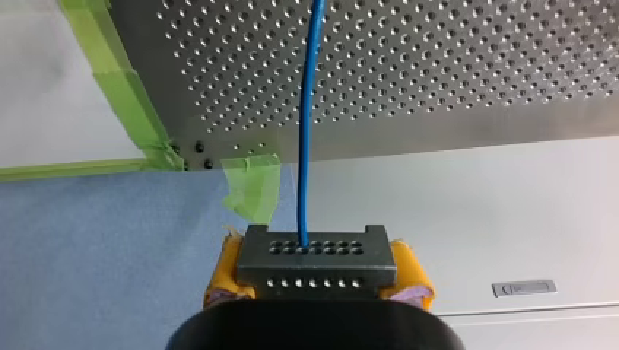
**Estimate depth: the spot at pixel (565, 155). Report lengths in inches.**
40.0 in

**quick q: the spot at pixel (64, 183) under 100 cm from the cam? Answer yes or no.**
yes

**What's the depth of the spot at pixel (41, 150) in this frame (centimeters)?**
52.2 cm

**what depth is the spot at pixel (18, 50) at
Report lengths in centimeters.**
41.1 cm

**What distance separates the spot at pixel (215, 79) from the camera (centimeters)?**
43.4 cm

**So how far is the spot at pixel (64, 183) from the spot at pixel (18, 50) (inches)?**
10.7 in

